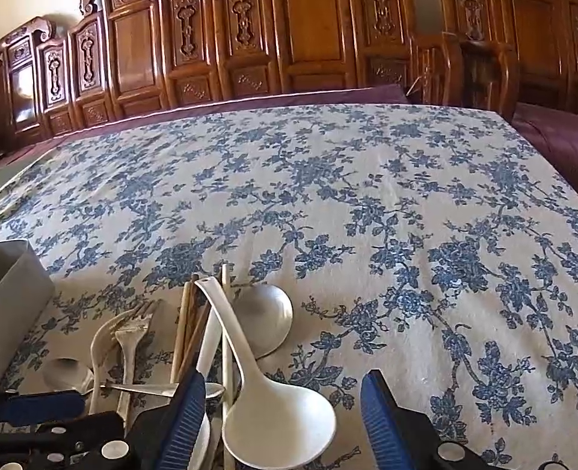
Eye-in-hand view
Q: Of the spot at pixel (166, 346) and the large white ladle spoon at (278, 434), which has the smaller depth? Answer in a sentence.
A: I'd say the large white ladle spoon at (278, 434).
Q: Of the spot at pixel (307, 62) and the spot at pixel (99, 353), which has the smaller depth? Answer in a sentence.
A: I'd say the spot at pixel (99, 353).
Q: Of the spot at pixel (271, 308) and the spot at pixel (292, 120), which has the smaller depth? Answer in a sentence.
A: I'd say the spot at pixel (271, 308).
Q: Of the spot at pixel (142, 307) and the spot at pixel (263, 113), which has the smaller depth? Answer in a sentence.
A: I'd say the spot at pixel (142, 307).
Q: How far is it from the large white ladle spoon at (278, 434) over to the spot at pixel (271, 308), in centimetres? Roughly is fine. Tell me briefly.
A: Somewhere around 9 cm.
